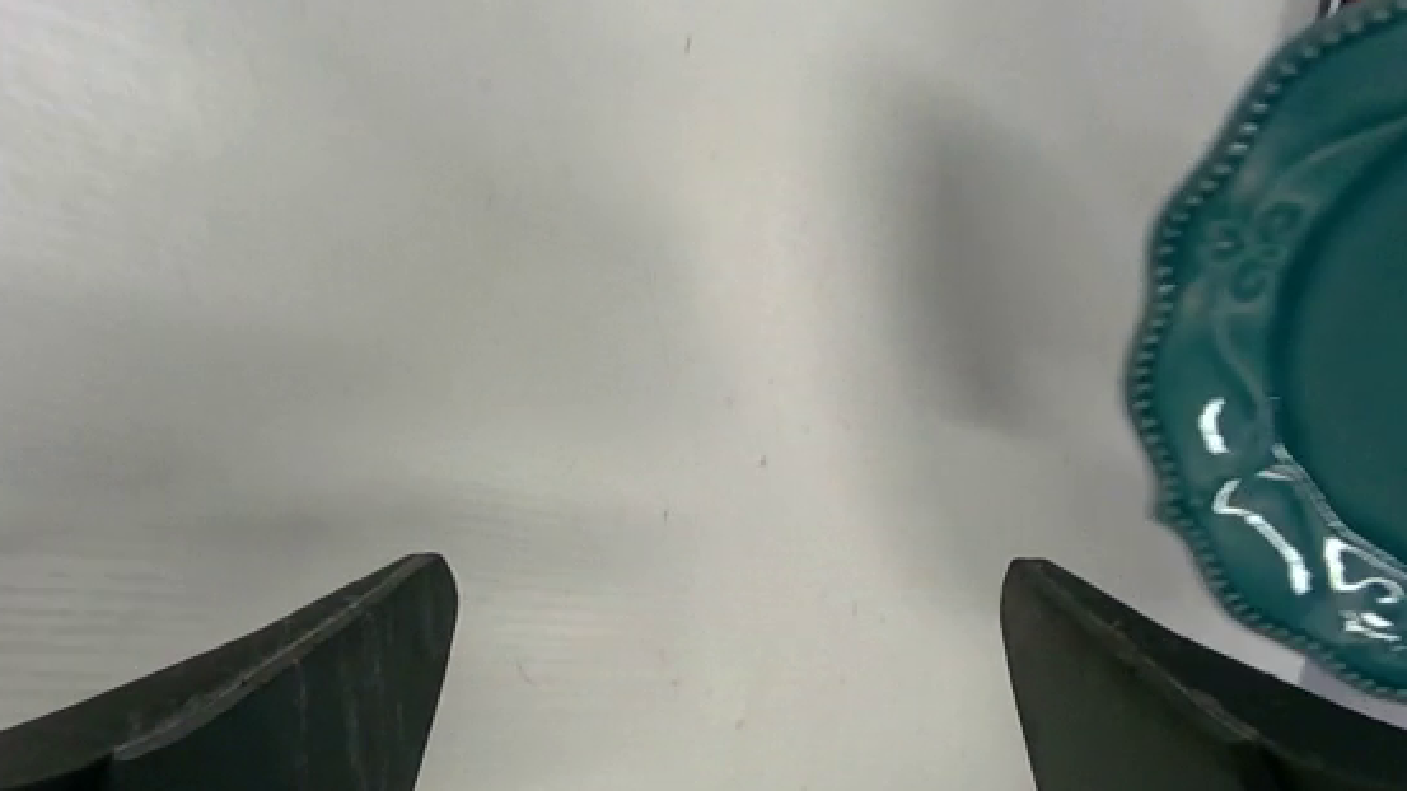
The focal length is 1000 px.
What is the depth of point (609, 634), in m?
0.29
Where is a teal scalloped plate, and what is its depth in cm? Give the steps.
Position in the image: (1362, 367)
Edges: (1358, 3), (1358, 685)
Span in the image = 685 - 3 = 682 px
True span ≈ 16.7 cm
Depth = focal length × true span / span in the image = 1000 × 16.7 / 682 = 24.5 cm
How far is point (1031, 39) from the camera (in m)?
0.37
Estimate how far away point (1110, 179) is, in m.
0.42
